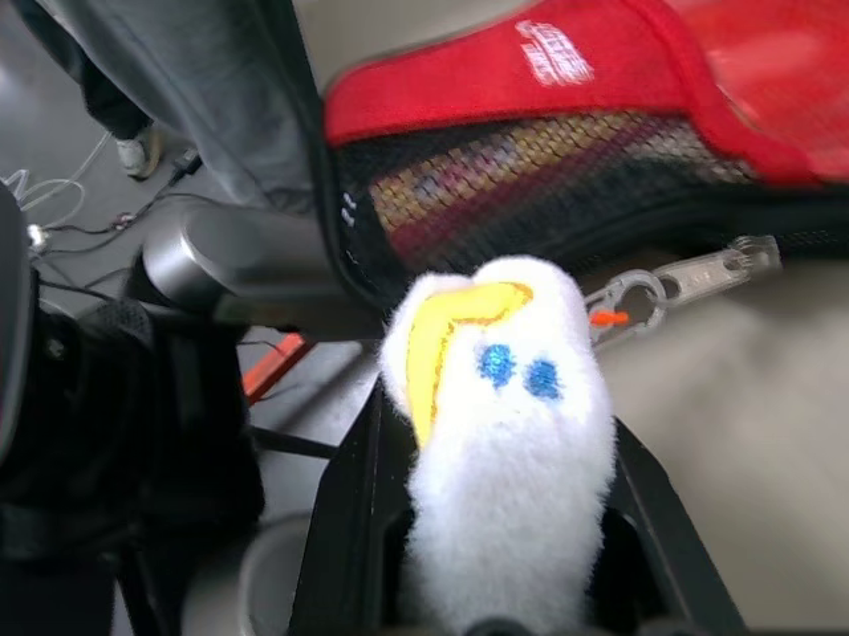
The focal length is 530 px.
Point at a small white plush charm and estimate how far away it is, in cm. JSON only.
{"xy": [491, 370], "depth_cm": 6.5}
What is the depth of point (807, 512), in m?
0.121
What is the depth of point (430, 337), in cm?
7.0
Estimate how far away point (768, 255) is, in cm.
14.0
